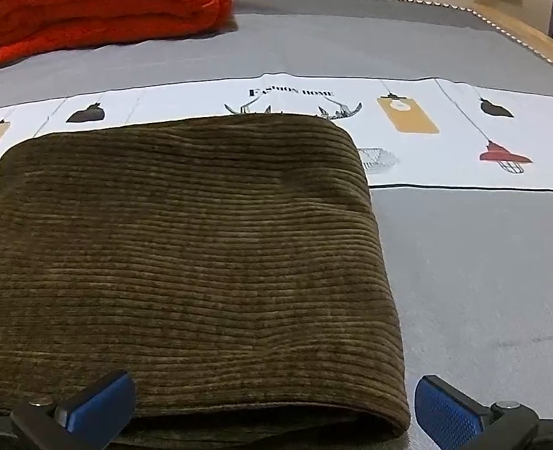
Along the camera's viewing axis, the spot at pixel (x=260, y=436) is 206 mm out.
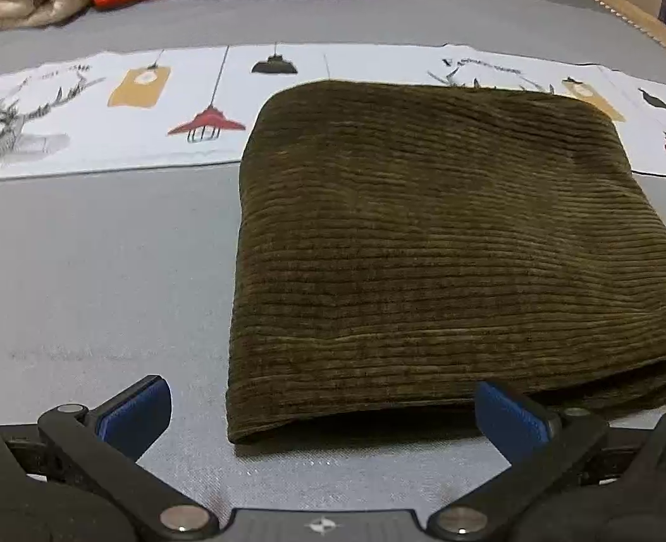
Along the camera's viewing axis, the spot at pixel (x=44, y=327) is 271 mm out.
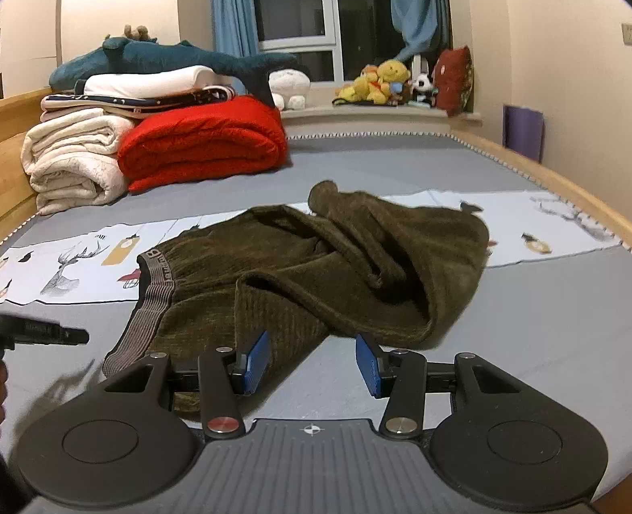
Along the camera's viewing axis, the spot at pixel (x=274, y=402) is 263 mm out.
